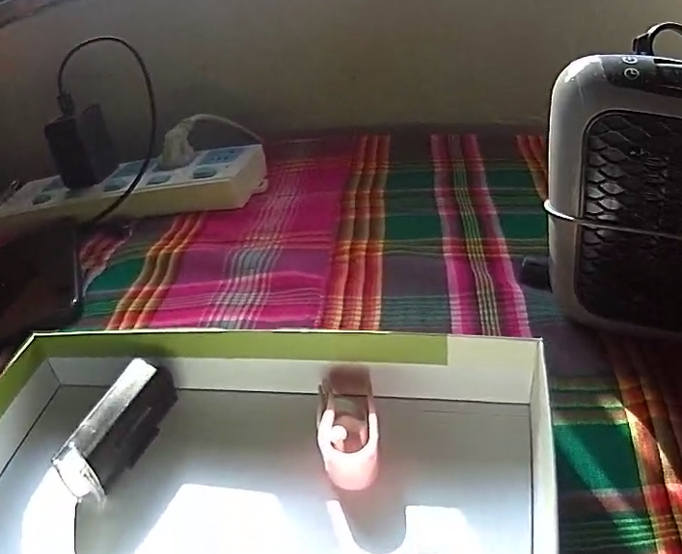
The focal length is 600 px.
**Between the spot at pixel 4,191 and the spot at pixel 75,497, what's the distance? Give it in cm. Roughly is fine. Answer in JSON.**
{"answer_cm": 54}

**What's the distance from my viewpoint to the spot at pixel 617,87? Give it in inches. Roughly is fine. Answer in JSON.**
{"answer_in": 8}

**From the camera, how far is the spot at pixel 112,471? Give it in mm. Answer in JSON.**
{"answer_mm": 223}

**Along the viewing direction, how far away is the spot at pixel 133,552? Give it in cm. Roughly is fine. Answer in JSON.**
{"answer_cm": 20}

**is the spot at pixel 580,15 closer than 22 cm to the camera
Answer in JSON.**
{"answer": false}

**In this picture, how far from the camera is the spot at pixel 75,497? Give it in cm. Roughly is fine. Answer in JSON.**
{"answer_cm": 22}

